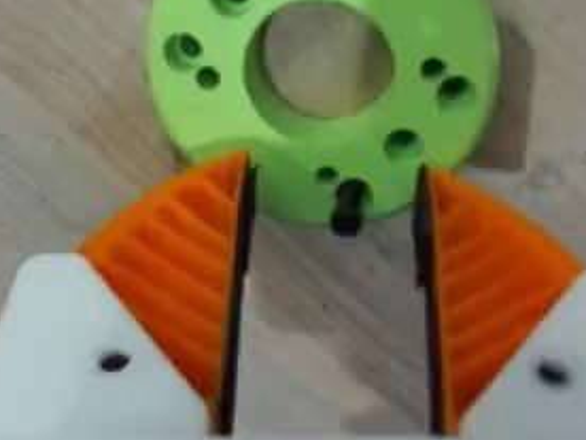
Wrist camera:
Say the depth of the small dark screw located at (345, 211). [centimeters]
Around 21.1 centimeters.
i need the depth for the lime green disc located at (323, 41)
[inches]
Around 8.1 inches.
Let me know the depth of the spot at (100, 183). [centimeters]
Around 23.8 centimeters.
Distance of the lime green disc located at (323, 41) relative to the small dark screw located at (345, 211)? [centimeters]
Around 4.6 centimeters.
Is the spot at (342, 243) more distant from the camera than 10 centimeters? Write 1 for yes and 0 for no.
1
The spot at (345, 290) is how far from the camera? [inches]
Around 9.6 inches.
